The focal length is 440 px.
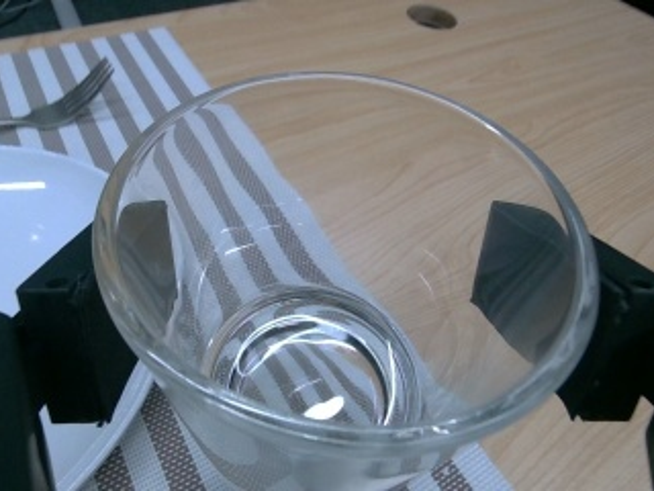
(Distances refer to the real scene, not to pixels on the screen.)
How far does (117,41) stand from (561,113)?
0.354 m

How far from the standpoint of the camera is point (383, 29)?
407 mm

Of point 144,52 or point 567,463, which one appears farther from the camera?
point 144,52

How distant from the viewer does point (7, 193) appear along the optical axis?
0.220 metres

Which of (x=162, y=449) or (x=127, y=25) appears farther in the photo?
(x=127, y=25)

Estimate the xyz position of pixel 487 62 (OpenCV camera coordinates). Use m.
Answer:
(0.140, -0.160, 0.395)

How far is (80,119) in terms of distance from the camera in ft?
0.901

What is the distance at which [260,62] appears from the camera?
1.129 ft

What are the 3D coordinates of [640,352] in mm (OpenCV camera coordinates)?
(54, 18, 79)

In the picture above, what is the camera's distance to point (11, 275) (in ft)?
0.649

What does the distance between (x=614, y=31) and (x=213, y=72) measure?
415mm

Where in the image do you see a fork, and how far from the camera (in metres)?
[58,111], 0.271 metres

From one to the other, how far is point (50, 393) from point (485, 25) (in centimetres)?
48.2

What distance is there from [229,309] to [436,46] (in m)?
0.352

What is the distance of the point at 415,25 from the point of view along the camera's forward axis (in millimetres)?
419

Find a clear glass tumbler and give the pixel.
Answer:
(340, 297)

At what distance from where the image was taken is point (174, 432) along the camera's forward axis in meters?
0.172

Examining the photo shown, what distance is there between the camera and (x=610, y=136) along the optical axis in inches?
13.78

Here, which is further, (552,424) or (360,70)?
(360,70)
